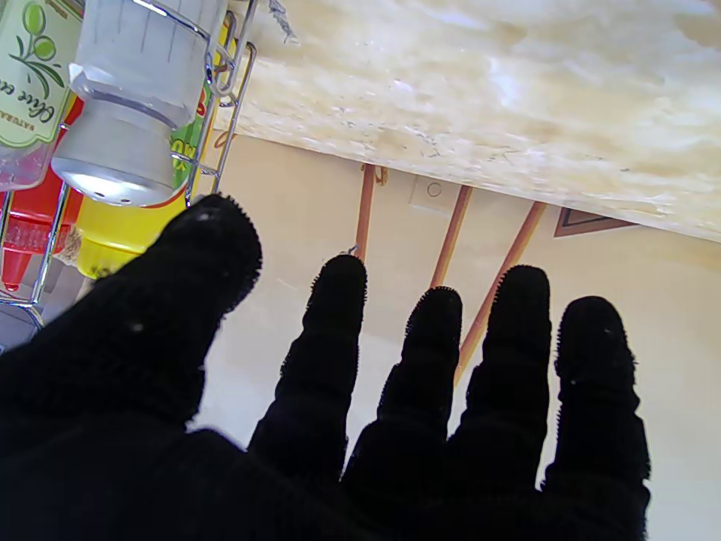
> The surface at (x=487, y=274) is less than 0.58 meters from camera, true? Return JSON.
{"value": true}
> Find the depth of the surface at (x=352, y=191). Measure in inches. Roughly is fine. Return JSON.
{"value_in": 17}
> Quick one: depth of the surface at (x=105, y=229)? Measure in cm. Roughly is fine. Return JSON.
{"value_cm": 17}
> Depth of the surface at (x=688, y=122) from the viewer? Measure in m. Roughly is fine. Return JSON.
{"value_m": 0.17}
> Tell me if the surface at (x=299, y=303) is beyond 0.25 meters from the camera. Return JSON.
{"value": true}
